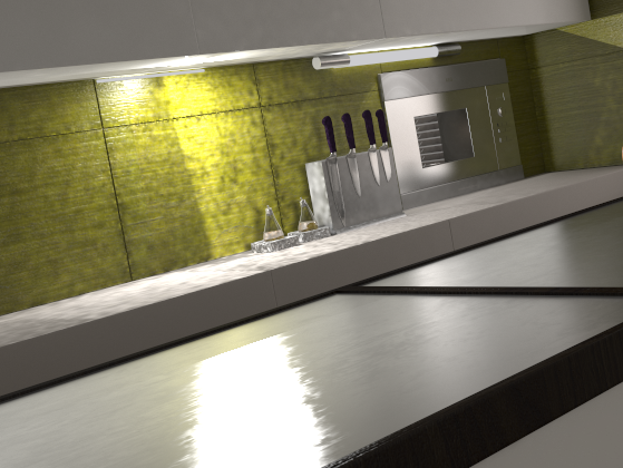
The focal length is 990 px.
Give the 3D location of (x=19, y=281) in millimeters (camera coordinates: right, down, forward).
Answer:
(-712, 114, 2520)

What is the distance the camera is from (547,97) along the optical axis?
375cm

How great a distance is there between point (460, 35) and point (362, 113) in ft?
1.54

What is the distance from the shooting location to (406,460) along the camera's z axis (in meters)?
0.82

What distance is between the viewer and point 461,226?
9.35 feet

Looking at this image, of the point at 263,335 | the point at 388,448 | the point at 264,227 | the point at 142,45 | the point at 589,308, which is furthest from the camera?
the point at 264,227

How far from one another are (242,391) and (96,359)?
1112mm

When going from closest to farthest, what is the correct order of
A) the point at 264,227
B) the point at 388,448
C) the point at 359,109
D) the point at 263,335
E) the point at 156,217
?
the point at 388,448 → the point at 263,335 → the point at 156,217 → the point at 264,227 → the point at 359,109

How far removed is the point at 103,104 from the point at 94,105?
0.03m

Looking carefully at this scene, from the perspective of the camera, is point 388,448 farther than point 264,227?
No

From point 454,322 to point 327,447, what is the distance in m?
0.42

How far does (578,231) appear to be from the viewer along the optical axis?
1.80 m

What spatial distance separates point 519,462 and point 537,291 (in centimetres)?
42

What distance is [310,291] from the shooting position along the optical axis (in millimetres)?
2494

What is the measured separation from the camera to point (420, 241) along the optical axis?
2.74 meters

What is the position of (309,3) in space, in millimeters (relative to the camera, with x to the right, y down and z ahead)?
(-6, -629, 2687)

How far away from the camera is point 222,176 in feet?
9.50

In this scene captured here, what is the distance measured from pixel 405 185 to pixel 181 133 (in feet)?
2.84

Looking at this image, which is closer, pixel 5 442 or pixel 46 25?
pixel 5 442

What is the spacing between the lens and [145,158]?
274cm

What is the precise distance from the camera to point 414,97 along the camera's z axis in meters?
3.38

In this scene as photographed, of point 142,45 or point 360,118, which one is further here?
point 360,118

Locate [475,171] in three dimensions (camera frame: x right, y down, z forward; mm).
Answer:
(596, -229, 3560)
